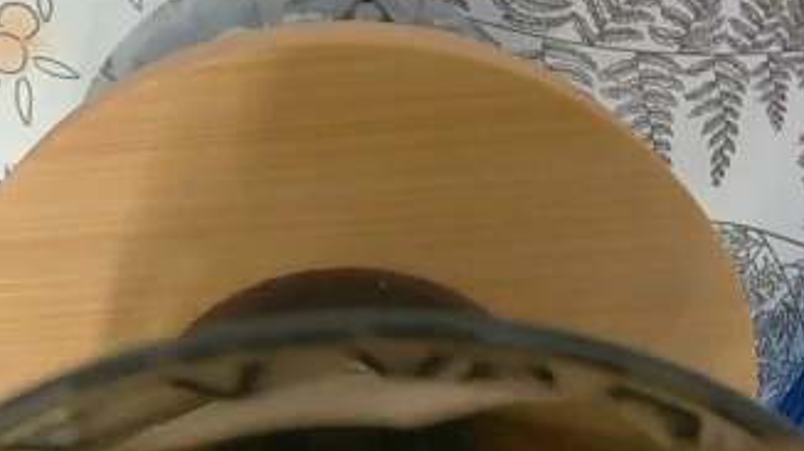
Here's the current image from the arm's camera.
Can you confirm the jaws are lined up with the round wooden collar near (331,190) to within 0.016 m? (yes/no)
No.

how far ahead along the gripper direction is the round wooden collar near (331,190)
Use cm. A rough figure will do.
~1 cm.

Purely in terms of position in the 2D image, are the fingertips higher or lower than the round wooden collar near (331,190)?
Lower.

